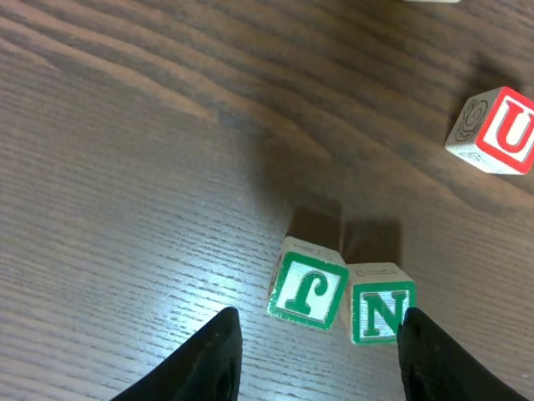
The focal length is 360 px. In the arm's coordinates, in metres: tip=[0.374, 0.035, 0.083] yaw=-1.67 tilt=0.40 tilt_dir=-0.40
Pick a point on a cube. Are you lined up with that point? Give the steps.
Cube: pixel (310, 274)
Spot straight below the gripper: (297, 268)
Offset right in the image ~ 0.005 m
Offset up in the image ~ -0.002 m
Image right, in the arm's axes = (cos(yaw), sin(yaw)) = (cos(-1.67), sin(-1.67)) = (-0.099, -0.995)
Image up, in the arm's axes = (-sin(yaw), cos(yaw)) = (0.995, -0.099)
Move = offset right * image right + offset up * image up = 0.005 * (-0.099, -0.995) + (-0.002) * (0.995, -0.099) = (-0.002, -0.005) m
Goal = tip + move = (0.374, 0.035) + (-0.002, -0.005) = (0.372, 0.030) m
Distance to move = sqrt((-0.002)**2 + (-0.005)**2) = 0.005 m
Lined up (within 0.02 m)? 0.005 < 0.02, so yes
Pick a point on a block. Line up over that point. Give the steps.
Block: pixel (504, 126)
Spot straight below the gripper: (297, 268)
Offset right in the image ~ 0.091 m
Offset up in the image ~ 0.062 m
Image right, in the arm's axes = (cos(yaw), sin(yaw)) = (cos(-1.67), sin(-1.67)) = (-0.099, -0.995)
Image up, in the arm's axes = (-sin(yaw), cos(yaw)) = (0.995, -0.099)
Move = offset right * image right + offset up * image up = 0.091 * (-0.099, -0.995) + 0.062 * (0.995, -0.099) = (0.053, -0.097) m
Goal = tip + move = (0.374, 0.035) + (0.053, -0.097) = (0.427, -0.062) m
Distance to move = sqrt(0.053**2 + (-0.097)**2) = 0.111 m
Lined up to begin with (within 0.02 m)? 0.111 >= 0.02, so no
